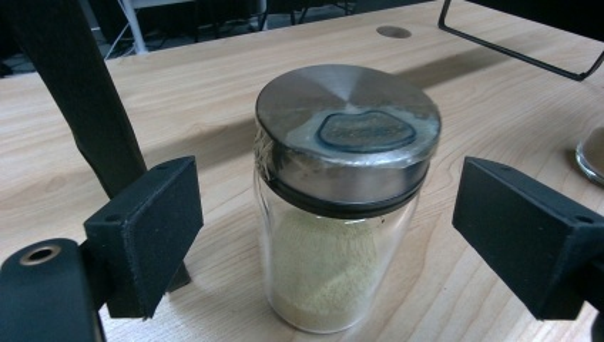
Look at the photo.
Operator: depth from camera for the spot at (x=402, y=50)
Report lengths in centimeters.
Robot: 40.7
Operator: I'm trying to figure out if the spot at (x=463, y=255) or the spot at (x=476, y=324) is closer to the camera. Which?
Robot: spot at (x=476, y=324)
Operator: Let me check the distance from the spot at (x=42, y=164) to the spot at (x=452, y=272). Report lengths in centimeters.
Robot: 29.7
